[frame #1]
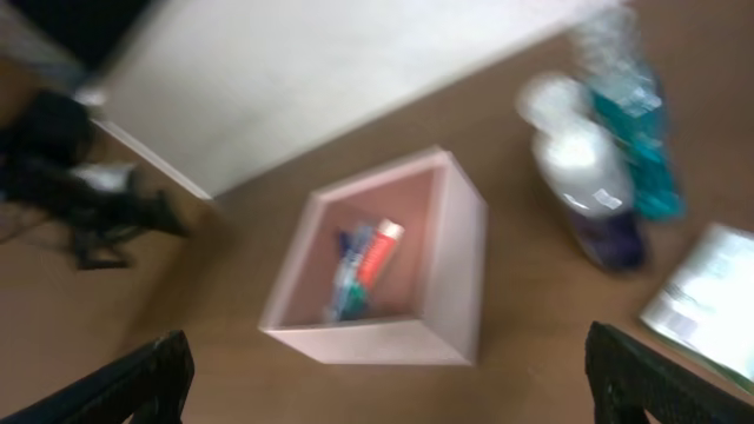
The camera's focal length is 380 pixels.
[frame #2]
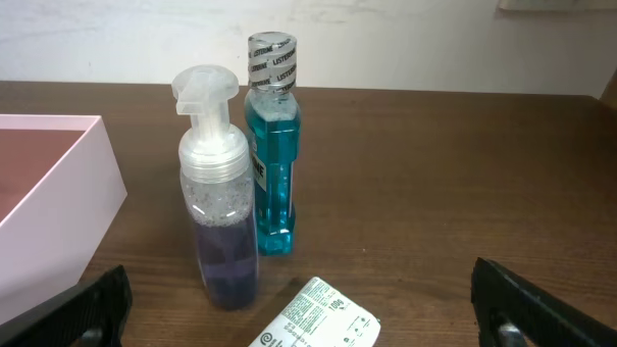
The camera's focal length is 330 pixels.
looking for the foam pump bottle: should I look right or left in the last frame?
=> left
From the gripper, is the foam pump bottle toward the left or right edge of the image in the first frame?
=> right
